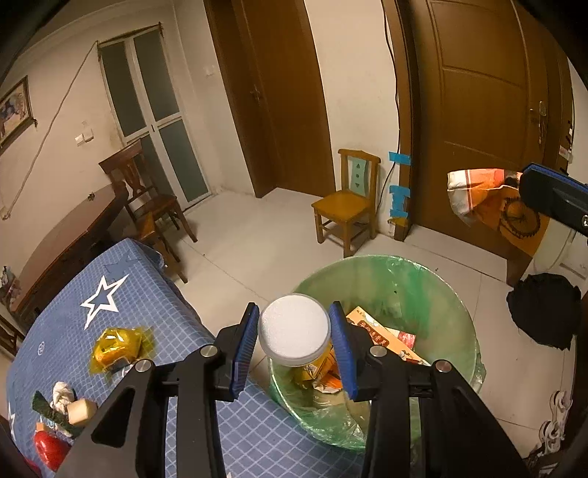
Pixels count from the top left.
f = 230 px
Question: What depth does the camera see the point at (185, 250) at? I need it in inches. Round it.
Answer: 64

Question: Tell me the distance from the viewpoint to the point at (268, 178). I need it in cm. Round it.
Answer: 200

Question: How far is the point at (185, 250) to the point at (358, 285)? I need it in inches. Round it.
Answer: 63

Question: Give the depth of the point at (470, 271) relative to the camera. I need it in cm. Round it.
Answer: 99

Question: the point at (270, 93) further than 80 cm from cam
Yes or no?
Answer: yes

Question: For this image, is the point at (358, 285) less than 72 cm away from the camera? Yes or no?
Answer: yes

